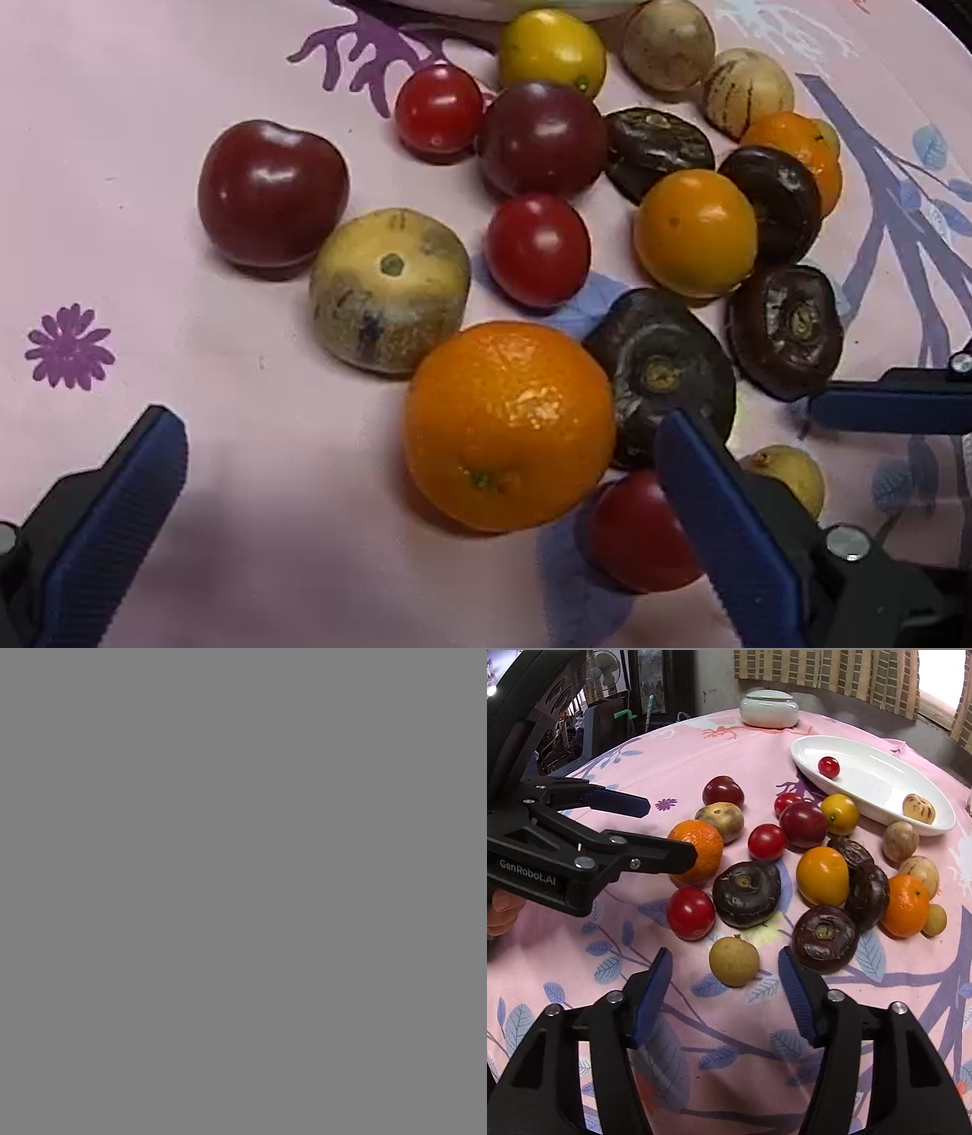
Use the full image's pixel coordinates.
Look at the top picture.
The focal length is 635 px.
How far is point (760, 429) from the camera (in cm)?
16.3
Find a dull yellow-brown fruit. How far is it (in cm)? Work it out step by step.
Location: (390, 289)
Edge pixels: (361, 370), (415, 211)
Size in the image = sqrt((415 - 361)**2 + (370 - 211)**2) = 168 px
True size ~ 4.1 cm
Depth = focal length * true size / size in the image = 635 * 4.1 / 168 = 15.5 cm
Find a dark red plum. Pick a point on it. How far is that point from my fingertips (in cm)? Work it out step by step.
Where the fingertips would meet: pixel (417, 400), depth ~ 13.1 cm
Dark red plum: pixel (270, 191), depth ~ 15.3 cm
Ahead = object depth - fingertip depth = 15.3 - 13.1 = 2.2 cm
Right of the fingertips ~ -3.6 cm
Down from the fingertips ~ -4.5 cm
Distance = sqrt(ahead**2 + right**2 + down**2) = sqrt(2.2**2 + (-3.6)**2 + (-4.5)**2) = 6.2 cm
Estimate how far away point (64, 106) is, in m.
0.195
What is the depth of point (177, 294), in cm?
16.3
